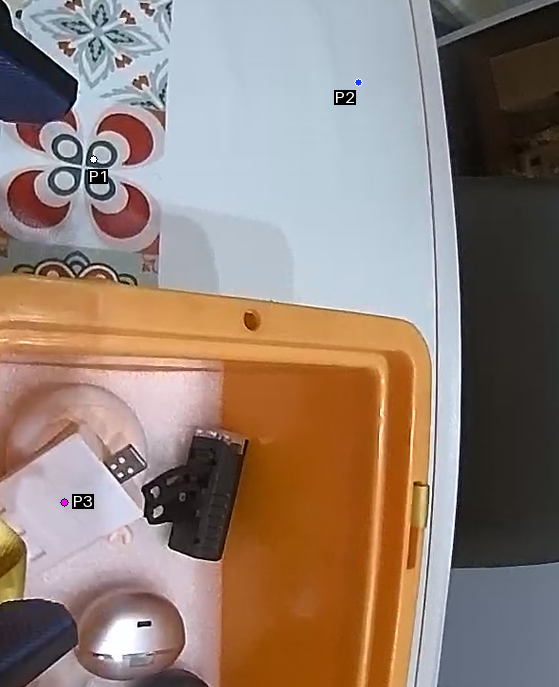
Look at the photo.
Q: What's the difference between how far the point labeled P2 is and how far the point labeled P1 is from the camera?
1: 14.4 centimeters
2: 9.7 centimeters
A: 1
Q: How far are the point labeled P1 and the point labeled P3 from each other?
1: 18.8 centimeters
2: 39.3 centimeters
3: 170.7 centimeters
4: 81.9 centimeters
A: 1
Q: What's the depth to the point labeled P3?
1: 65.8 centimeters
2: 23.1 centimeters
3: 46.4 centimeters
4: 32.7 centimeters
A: 2
